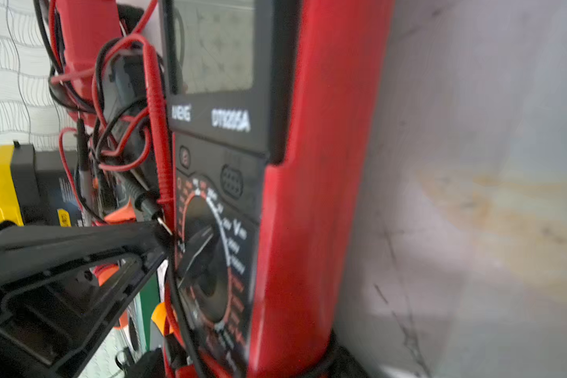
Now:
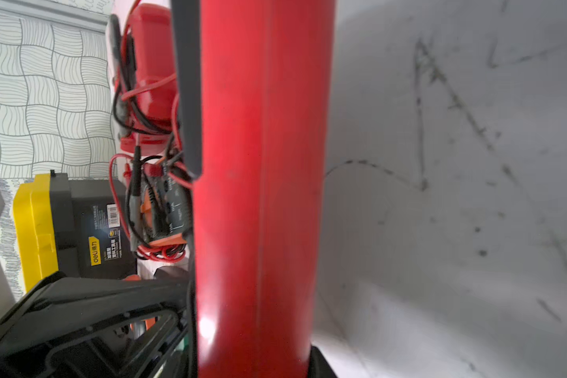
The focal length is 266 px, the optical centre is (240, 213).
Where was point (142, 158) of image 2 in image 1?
[88, 133]
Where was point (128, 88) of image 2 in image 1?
[59, 69]
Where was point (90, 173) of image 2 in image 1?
[60, 143]
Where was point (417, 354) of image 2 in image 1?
hidden
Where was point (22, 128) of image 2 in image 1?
out of view
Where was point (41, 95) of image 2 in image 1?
out of view
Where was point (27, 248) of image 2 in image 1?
out of view
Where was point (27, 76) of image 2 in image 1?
out of view
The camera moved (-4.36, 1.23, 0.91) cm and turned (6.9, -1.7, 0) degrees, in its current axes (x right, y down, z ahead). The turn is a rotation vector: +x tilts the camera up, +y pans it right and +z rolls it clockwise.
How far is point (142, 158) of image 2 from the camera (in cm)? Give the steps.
In image 1: (88, 133)
Lens distortion: small
With the camera's turn undone = (88, 133) rotated by (-6.9, 1.7, 0) degrees = (102, 168)
Shift in x = 102 - 142 = -40 px
Pixels from centre = 102 - 240 = -138 px
Depth = (focal length * move right - pixels from centre * move ahead) / shift = (266 * (-4.36) - (-138) * 0.91) / (-40) = (-1159.76 - (-125.58)) / (-40) = -1034.18 / (-40) = 25.9 cm
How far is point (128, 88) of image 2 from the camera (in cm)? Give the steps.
In image 1: (59, 69)
Lens distortion: small, but non-square pixels can throw off triangulation
Estimated depth ≈ 21.1 cm
